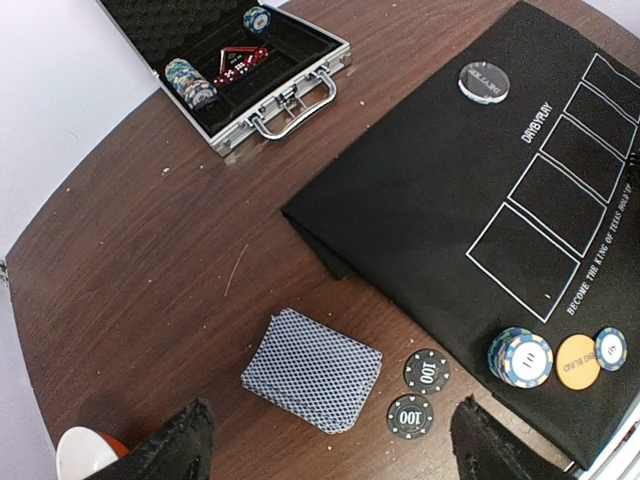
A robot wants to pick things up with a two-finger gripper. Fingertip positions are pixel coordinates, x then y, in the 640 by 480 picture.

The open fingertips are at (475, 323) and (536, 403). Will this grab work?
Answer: Yes

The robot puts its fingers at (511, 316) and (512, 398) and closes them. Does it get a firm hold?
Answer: Yes

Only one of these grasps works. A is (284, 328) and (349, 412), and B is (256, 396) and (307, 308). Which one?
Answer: B

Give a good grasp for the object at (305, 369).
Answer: [[292, 416], [338, 321]]

